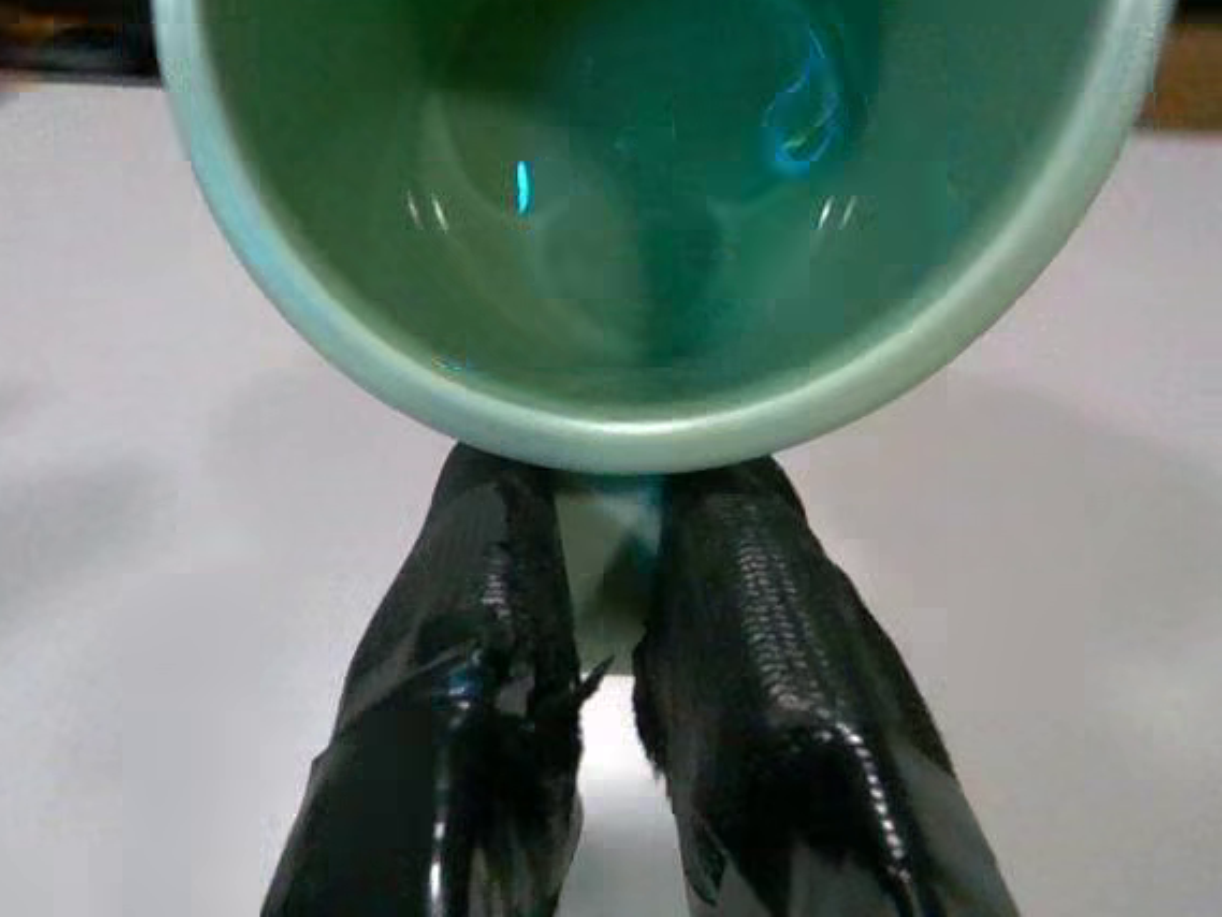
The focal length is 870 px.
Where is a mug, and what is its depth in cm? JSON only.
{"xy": [632, 177], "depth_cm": 13.1}
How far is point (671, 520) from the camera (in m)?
0.07
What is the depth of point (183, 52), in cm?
7.0
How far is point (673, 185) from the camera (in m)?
0.13
